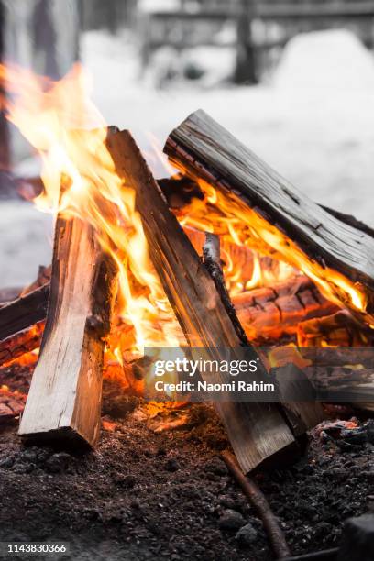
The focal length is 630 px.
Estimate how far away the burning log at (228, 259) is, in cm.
304.9
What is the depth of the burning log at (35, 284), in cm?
299.2
